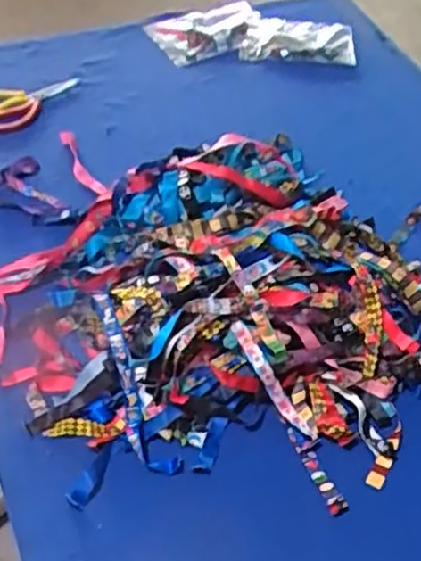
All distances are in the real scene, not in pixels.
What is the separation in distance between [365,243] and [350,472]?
36.5 cm

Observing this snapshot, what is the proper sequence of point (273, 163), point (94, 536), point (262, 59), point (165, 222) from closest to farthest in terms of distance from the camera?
point (94, 536) < point (165, 222) < point (273, 163) < point (262, 59)

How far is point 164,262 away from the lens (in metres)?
0.964

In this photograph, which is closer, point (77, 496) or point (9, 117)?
point (77, 496)

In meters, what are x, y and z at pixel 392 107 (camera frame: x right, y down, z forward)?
(0.364, -0.339, 1.436)

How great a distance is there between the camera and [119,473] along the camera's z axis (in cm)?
85.5

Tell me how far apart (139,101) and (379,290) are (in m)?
0.680

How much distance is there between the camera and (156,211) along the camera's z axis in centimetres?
101.2

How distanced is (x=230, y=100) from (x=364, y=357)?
0.709 meters

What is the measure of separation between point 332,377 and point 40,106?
0.776 metres

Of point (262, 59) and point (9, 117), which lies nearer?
point (9, 117)

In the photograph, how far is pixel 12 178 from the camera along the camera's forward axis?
4.004 feet

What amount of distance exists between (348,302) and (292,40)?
2.769 feet

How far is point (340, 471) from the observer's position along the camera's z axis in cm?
85.7

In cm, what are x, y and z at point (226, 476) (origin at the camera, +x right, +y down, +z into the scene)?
(1.9, 24.8, 85.9)

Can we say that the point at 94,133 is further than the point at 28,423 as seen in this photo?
Yes

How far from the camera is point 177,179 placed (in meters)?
1.016

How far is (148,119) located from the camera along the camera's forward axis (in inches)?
55.39

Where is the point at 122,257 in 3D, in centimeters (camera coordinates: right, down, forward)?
(-12.5, -3.0, 104.0)

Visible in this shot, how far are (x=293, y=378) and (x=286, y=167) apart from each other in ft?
1.260

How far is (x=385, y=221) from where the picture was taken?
3.922 feet

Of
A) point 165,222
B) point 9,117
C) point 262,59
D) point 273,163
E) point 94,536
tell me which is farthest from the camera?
point 262,59

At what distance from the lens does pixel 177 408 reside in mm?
888
